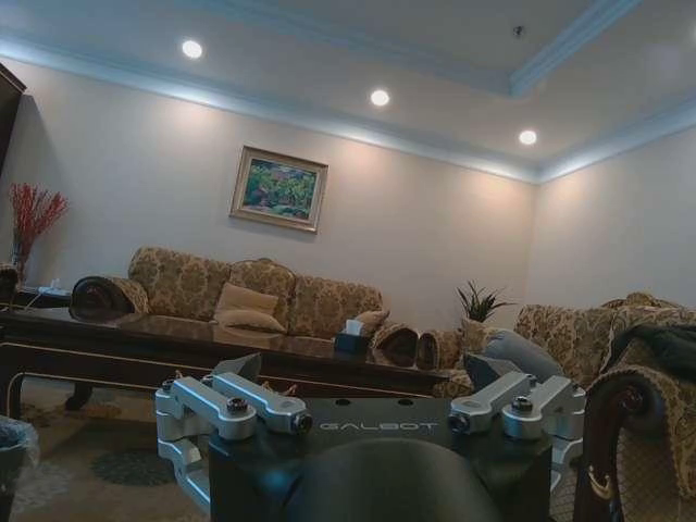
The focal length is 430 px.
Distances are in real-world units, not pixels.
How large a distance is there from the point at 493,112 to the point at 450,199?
921 millimetres

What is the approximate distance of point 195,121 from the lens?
377.1cm

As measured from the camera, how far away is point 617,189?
342.5 cm

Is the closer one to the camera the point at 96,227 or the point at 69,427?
the point at 69,427

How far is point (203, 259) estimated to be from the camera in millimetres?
3431

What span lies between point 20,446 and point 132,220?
2.866 m

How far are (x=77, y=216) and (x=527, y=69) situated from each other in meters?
3.691

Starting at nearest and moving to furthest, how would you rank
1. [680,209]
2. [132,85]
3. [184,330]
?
[184,330] < [680,209] < [132,85]

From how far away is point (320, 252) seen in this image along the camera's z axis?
3905 millimetres

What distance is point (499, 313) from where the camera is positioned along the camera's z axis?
13.732 feet

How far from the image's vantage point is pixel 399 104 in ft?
12.298

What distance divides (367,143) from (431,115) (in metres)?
0.648

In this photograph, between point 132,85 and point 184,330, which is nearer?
point 184,330

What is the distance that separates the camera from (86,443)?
68.10 inches

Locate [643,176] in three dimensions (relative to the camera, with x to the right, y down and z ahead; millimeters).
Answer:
(2278, -666, 3196)

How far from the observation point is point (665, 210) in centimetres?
295.7

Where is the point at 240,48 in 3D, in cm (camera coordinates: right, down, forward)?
(-78.5, -167.2, 327.3)
